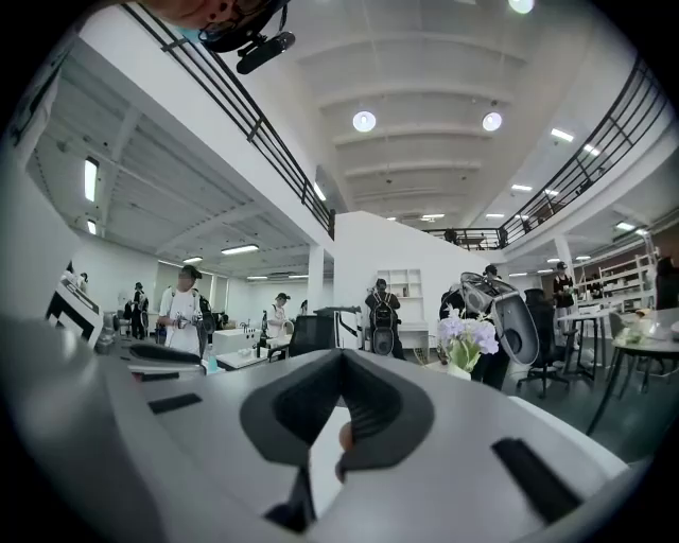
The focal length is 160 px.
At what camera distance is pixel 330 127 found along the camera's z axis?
422.0 centimetres

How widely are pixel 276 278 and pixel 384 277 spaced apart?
4.82 m

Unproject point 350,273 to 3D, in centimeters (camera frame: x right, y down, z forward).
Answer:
(20.5, 5.2, 414.3)

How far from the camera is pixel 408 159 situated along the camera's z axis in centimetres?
528.6

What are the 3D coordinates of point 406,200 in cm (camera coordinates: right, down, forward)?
(325.7, -357.0, 746.2)

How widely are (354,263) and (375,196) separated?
16.045ft

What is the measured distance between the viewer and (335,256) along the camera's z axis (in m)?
4.40

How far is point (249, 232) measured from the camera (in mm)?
3357

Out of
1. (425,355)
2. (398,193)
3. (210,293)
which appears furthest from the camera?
(398,193)

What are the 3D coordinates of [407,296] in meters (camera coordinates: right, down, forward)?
(1.522, 0.593, 3.572)

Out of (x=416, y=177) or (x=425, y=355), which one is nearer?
(x=425, y=355)

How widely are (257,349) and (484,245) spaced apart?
7.93 meters

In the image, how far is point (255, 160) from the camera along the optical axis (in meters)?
1.62

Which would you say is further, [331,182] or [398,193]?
[398,193]

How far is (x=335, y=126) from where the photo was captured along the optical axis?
13.753 feet

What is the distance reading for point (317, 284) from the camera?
3.35 meters

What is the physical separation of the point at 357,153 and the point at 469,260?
5273 mm

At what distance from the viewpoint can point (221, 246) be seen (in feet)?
12.94

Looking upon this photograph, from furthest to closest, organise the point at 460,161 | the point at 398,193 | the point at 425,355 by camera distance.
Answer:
the point at 398,193 > the point at 460,161 > the point at 425,355

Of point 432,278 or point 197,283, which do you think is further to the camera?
point 197,283

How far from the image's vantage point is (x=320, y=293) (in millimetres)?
3402

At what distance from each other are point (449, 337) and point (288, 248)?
4.46m

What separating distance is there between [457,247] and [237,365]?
4917 millimetres
